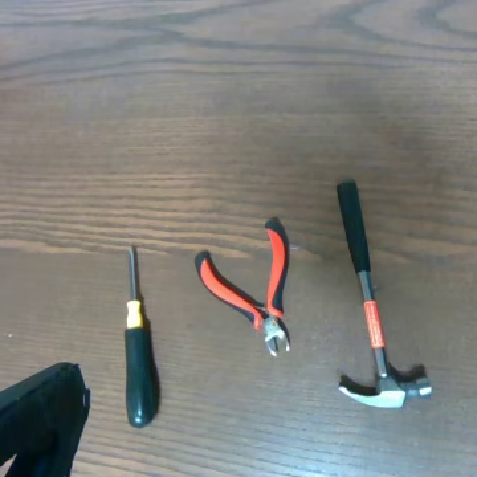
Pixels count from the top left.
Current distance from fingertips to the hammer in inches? roughly 9 inches
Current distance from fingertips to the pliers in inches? roughly 10 inches
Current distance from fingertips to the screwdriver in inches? roughly 11 inches
